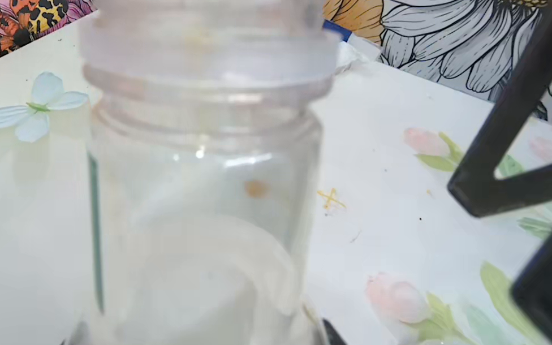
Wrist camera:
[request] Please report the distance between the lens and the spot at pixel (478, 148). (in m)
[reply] 0.151 metres.
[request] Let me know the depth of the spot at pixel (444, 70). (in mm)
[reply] About 591 millimetres from the camera.
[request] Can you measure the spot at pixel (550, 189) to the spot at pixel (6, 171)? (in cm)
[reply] Roughly 37.7 centimetres in a straight line.
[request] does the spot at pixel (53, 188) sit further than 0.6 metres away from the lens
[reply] no
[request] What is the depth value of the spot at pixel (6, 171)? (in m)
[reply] I'd estimate 0.315 metres.
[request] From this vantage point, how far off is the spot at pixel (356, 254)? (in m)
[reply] I'd say 0.333 metres.
